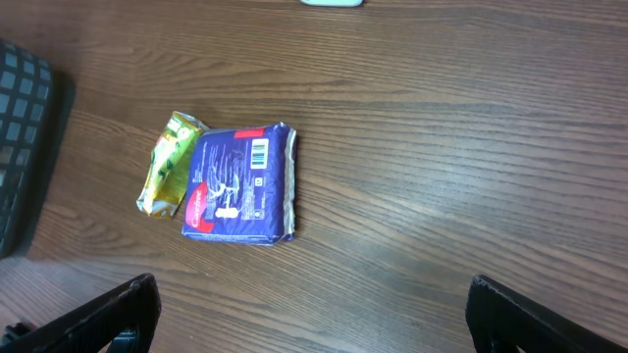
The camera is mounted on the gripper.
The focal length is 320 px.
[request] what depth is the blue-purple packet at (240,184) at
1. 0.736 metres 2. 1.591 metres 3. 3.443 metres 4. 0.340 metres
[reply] 4. 0.340 metres
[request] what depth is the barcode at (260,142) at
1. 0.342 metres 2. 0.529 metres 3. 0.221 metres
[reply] 1. 0.342 metres
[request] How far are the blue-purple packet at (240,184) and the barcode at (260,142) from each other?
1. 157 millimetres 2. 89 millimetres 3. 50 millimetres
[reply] 3. 50 millimetres
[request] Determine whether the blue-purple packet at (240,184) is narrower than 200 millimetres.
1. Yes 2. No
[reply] 1. Yes
